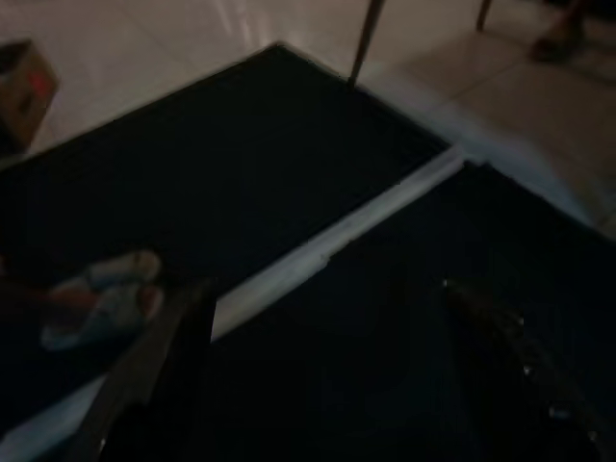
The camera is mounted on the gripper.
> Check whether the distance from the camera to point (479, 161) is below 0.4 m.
nope
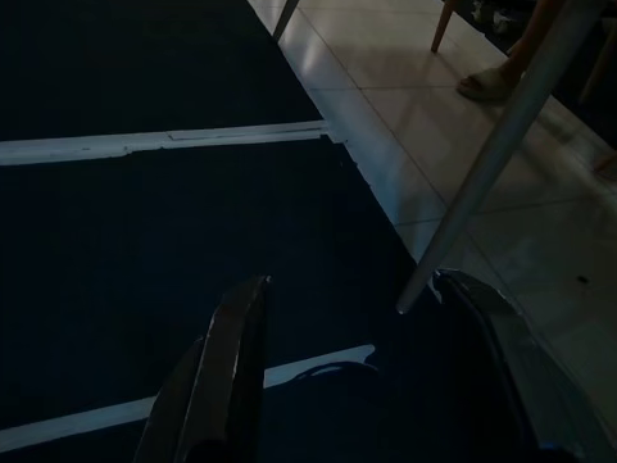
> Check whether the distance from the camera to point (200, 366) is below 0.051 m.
nope
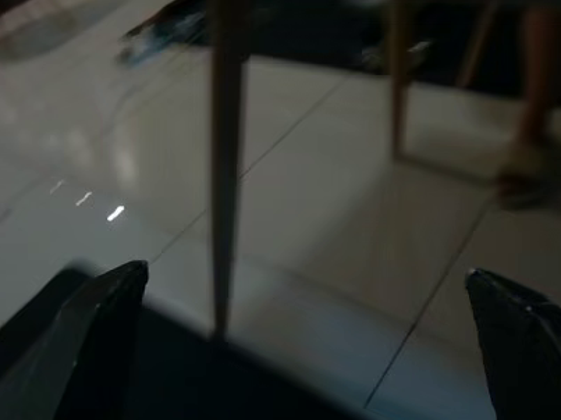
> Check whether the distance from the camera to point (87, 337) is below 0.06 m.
nope
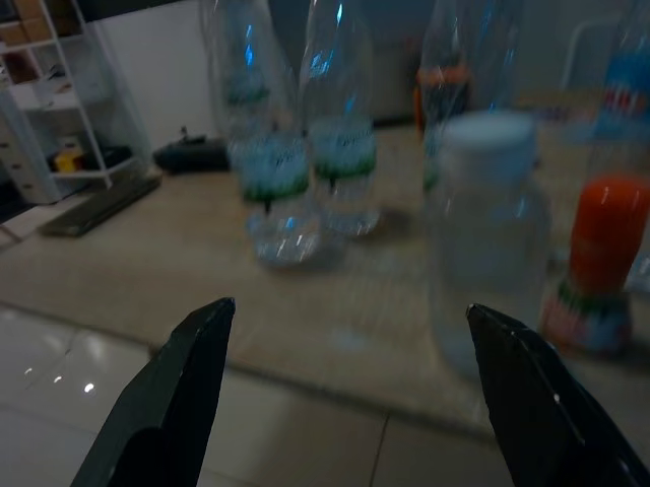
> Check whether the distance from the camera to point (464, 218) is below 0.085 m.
nope
